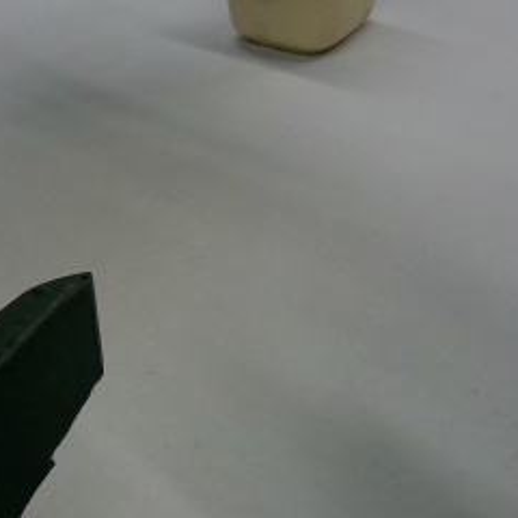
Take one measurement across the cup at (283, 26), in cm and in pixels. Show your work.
Physical size ≈ 8.4 cm
Endpoints: (234, 26), (361, 26)
Size in pixels = 361 - 234 = 127 px
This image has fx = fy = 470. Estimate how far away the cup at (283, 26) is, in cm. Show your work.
Distance from the camera = focal length * physical size / size in pixels = 470 * 8.4 / 127 = 31.1 cm
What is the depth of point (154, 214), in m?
0.210
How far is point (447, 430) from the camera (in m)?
0.137
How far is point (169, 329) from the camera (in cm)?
16.8
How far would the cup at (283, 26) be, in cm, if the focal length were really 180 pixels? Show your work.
Distance from the camera = focal length * physical size / size in pixels = 180 * 8.4 / 127 = 11.9 cm
